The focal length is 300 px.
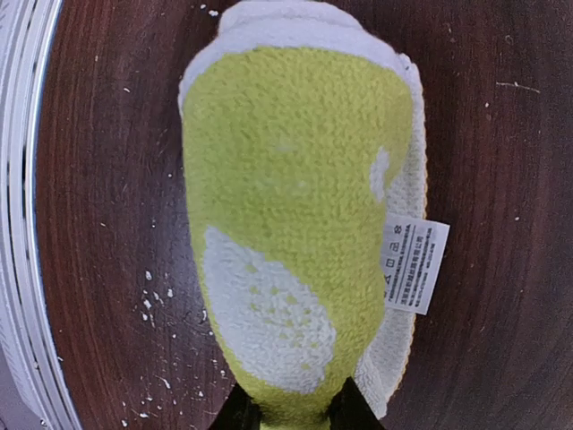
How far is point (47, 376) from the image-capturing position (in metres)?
0.18

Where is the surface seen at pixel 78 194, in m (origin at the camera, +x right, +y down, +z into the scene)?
(-0.110, -0.010, 0.131)

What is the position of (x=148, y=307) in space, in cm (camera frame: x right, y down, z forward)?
(-6.7, 4.4, 12.7)

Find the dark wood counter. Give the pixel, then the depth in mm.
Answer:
(501, 358), 90 mm

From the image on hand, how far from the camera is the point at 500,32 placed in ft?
0.25

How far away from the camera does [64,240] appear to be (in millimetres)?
139

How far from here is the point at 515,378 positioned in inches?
3.52

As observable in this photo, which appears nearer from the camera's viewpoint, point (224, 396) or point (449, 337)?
point (449, 337)

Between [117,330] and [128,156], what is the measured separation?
0.302 ft

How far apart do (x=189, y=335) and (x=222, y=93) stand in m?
0.11

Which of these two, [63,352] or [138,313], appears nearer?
[138,313]

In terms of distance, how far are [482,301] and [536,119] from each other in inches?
2.63

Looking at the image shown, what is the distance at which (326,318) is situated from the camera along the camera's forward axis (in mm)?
54

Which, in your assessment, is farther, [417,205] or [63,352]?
[63,352]

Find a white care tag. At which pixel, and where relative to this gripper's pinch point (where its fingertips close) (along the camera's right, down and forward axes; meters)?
(412,264), offset (0.037, -0.038, -0.001)

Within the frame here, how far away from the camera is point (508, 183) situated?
0.273ft

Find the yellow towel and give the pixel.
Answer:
[295, 233]

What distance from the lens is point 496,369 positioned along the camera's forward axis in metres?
0.09

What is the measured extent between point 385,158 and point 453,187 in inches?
1.93

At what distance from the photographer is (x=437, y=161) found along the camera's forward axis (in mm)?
89
